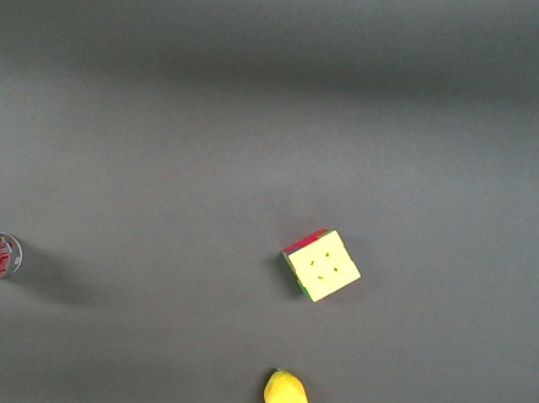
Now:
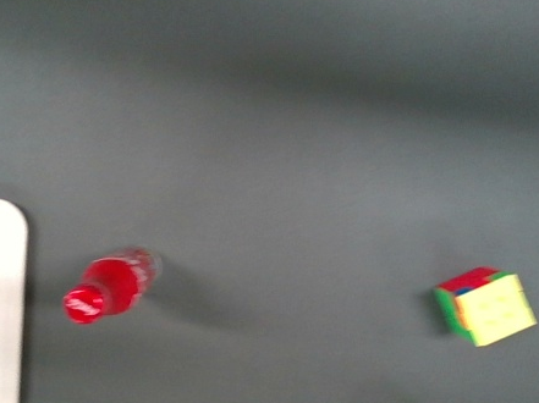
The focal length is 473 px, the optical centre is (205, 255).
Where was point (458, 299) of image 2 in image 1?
[290, 258]
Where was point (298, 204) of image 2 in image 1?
[146, 183]
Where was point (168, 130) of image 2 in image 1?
[17, 121]
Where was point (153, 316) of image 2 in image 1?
[20, 300]
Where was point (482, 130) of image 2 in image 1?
[311, 100]
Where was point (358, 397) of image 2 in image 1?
[222, 362]
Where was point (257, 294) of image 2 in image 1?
[116, 271]
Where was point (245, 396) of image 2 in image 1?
[114, 370]
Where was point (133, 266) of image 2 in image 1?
out of view
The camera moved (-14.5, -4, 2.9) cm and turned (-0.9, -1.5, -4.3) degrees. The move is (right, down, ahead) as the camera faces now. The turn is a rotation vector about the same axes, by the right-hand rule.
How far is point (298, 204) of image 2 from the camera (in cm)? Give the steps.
Same point in image 1: (146, 183)
Lens distortion: small
Corrected for the turn = (146, 183) rotated by (0.9, 1.5, 4.3) degrees = (164, 172)
Parallax in x = 164 − 298 = -134 px
Pixels from centre = 164 − 205 = -41 px
Depth = (focal length × move right − pixels from centre × move ahead) ÷ parallax = (473 × (-14.5) − (-41) × 2.9) ÷ (-134) = (-6858.5 − (-118.9)) ÷ (-134) = -6739.6 ÷ (-134) = 50.3 cm
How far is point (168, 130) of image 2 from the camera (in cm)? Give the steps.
Same point in image 1: (17, 121)
Lens distortion: small
Corrected for the turn = (17, 121) rotated by (0.9, 1.5, 4.3) degrees = (41, 101)
Parallax in x = 41 − 168 = -127 px
Pixels from centre = 41 − 205 = -164 px
Depth = (focal length × move right − pixels from centre × move ahead) ÷ parallax = (473 × (-14.5) − (-164) × 2.9) ÷ (-127) = (-6858.5 − (-475.6)) ÷ (-127) = -6382.9 ÷ (-127) = 50.3 cm
